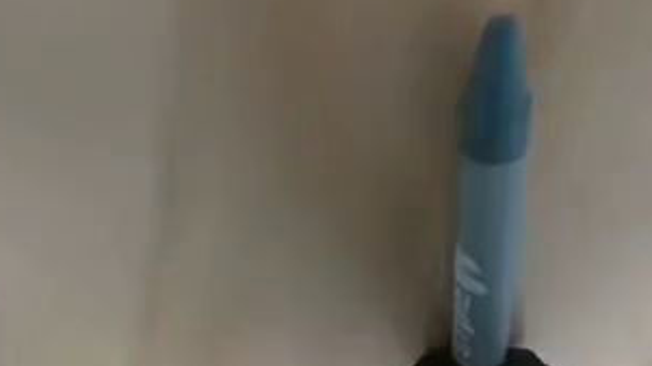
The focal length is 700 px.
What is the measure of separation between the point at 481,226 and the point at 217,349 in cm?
4.1

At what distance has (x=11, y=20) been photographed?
7.1 centimetres

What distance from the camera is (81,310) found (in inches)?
3.67

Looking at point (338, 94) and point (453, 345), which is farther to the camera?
point (453, 345)

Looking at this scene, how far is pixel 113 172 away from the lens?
0.266ft

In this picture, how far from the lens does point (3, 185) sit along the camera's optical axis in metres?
0.082

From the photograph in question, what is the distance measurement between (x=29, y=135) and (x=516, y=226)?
0.178 ft

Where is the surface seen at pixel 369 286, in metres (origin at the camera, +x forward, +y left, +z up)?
(0.091, -0.006, -0.014)

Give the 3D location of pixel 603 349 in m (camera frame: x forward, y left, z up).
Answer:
(0.099, -0.041, -0.025)

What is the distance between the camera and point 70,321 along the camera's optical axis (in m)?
0.094

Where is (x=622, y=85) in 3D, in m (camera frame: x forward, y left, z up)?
(0.074, -0.032, 0.011)

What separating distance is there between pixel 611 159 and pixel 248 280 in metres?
0.047

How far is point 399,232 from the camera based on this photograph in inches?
3.37

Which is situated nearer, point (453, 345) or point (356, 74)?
point (356, 74)

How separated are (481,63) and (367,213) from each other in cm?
2.3

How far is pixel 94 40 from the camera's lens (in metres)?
0.072

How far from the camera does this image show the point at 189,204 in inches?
3.29

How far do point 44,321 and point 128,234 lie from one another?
0.75 inches

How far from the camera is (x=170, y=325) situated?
95 millimetres

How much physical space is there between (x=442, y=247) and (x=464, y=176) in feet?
0.042

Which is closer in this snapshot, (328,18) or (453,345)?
(328,18)
